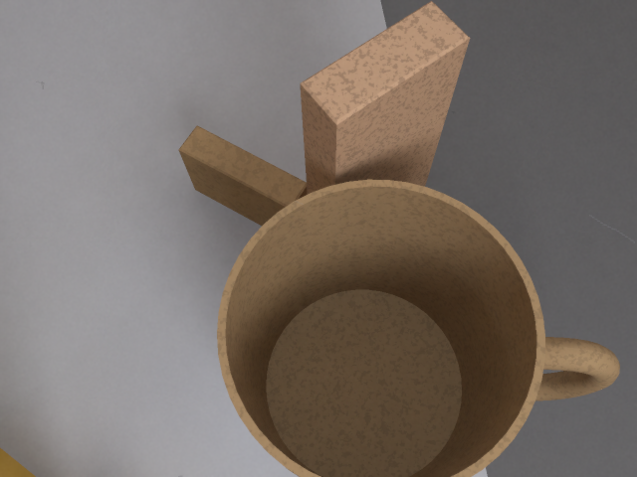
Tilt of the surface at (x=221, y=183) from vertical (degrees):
0
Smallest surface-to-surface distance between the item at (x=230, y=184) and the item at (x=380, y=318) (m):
0.03
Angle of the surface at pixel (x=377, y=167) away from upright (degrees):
0
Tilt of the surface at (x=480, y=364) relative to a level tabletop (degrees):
87
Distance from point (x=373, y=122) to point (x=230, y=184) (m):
0.10
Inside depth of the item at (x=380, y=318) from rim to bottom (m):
0.09
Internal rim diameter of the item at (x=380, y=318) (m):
0.09
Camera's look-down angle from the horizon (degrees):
68
